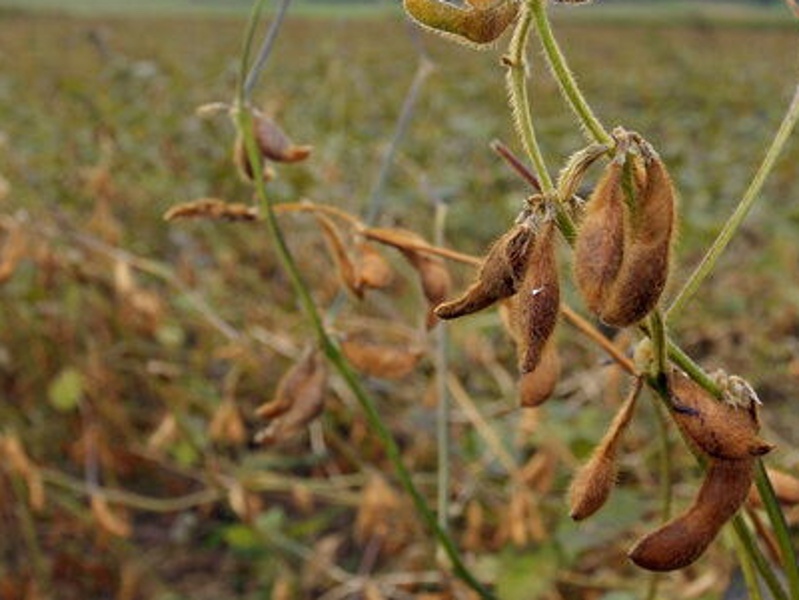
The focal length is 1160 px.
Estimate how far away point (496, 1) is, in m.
0.265
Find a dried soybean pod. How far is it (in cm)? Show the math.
Pixel: (644, 249)
Endpoints: (626, 325), (662, 161)
Span in the image = √((662 − 626)² + (325 − 161)²) = 168 px
Physical span ≈ 3.7 cm
Depth = focal length × physical span / span in the image = 1160 × 3.7 / 168 = 25.5 cm
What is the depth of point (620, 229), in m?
0.257
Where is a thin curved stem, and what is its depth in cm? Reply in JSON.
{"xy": [768, 157], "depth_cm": 30.9}
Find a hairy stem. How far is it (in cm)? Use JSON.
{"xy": [312, 311], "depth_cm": 39.5}
